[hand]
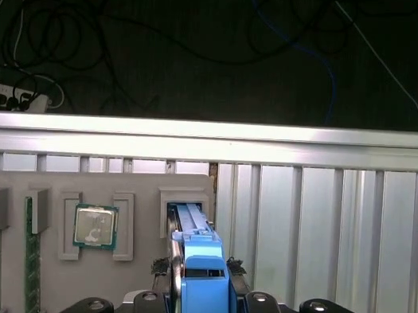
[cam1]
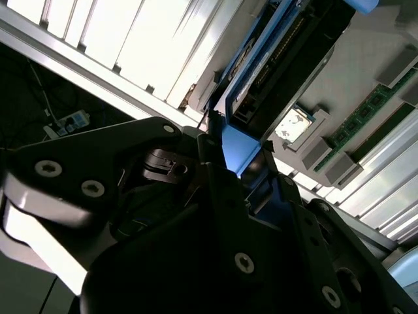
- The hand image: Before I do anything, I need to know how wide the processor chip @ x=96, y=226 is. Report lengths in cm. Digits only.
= 3.6
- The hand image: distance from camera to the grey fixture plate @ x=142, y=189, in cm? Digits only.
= 28.2
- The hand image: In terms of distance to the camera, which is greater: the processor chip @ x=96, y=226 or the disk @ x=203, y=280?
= processor chip
